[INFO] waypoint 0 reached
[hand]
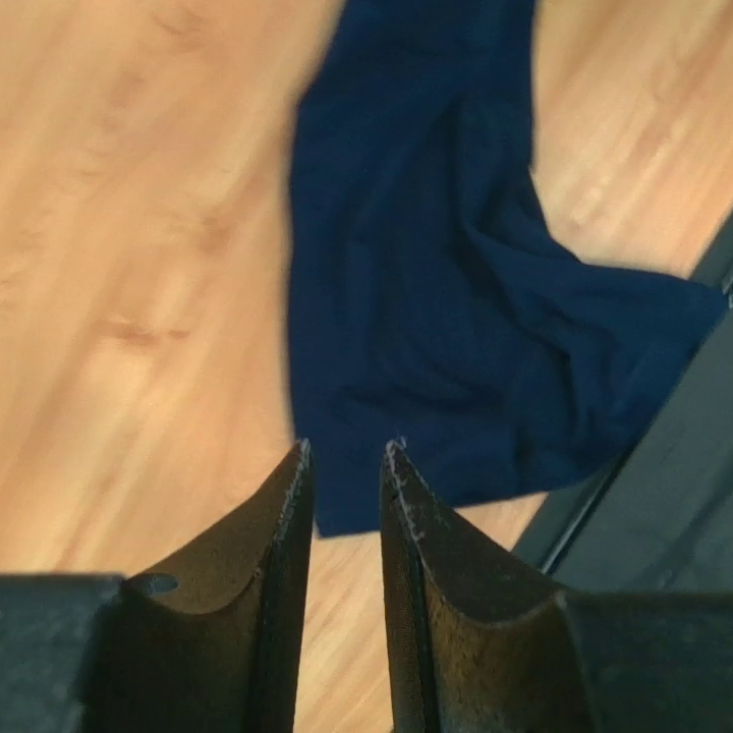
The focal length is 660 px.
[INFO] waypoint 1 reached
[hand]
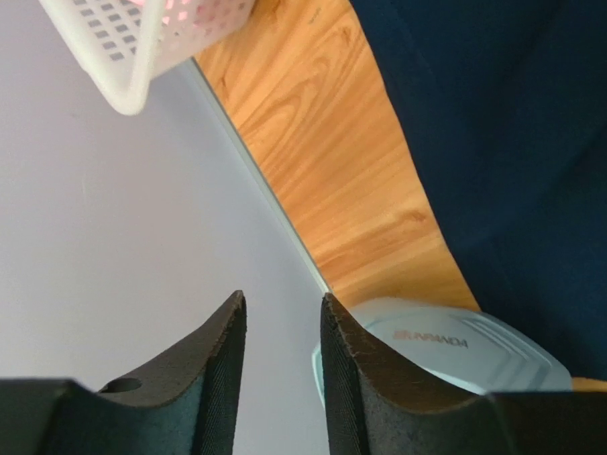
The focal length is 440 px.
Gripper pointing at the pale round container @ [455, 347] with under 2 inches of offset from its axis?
No.
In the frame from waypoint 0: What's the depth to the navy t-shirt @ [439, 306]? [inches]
16.3 inches.
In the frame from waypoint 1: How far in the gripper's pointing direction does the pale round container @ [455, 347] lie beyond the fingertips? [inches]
About 0.7 inches.
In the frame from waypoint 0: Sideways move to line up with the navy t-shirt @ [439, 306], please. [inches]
About 2.2 inches right.
